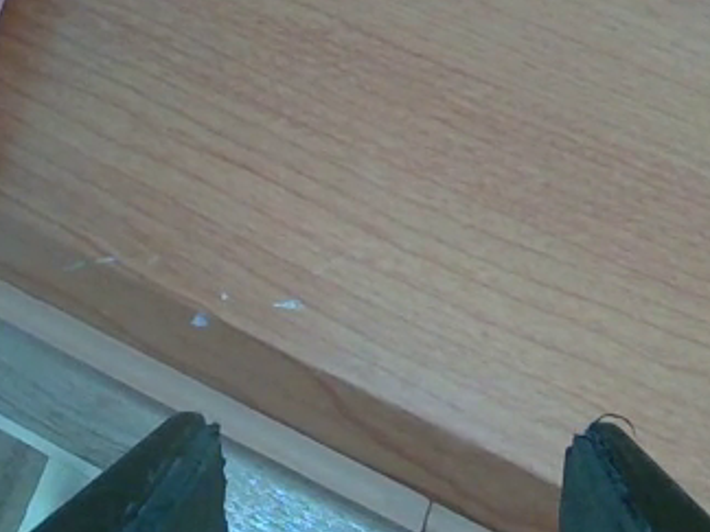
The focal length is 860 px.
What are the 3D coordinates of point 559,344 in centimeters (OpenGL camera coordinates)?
(5.1, -1.9, -21.4)

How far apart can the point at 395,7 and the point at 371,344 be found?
0.09 metres

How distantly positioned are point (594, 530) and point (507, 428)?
0.451 ft

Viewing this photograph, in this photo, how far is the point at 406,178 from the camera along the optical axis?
216 millimetres

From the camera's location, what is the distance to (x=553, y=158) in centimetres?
20.8

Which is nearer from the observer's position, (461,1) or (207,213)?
(461,1)

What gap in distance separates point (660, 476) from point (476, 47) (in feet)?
0.49

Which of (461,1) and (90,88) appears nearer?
(461,1)

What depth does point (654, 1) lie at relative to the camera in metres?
0.20

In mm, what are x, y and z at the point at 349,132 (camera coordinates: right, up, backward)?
(-1, 34, -217)

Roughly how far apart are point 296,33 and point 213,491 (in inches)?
5.84

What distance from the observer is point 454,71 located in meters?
0.21

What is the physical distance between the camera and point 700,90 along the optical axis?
0.20m

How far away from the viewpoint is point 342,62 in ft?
0.71

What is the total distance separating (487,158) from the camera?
8.31 inches

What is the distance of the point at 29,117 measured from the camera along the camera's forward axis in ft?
0.77

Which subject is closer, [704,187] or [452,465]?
[704,187]

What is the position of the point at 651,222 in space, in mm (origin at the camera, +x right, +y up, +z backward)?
(72, 11, -205)

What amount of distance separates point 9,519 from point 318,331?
8.8cm

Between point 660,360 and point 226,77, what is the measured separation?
130 mm

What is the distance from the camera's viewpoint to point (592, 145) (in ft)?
0.67
